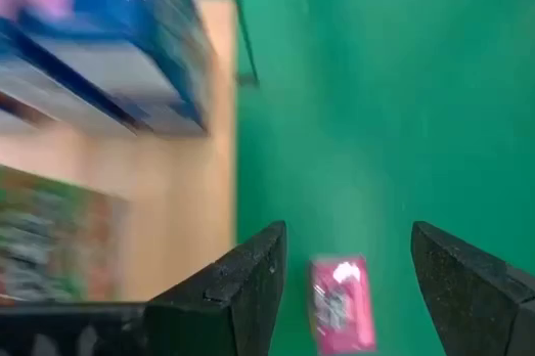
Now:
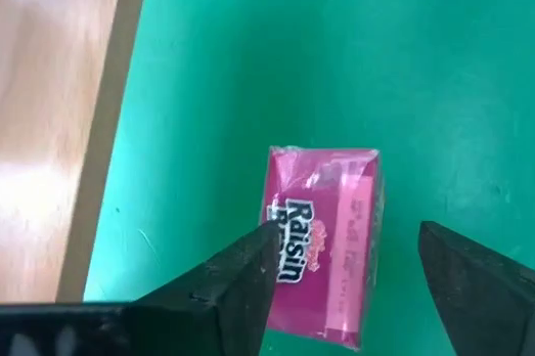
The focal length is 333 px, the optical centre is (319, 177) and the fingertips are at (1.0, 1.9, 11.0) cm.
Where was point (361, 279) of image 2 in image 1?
[371, 320]
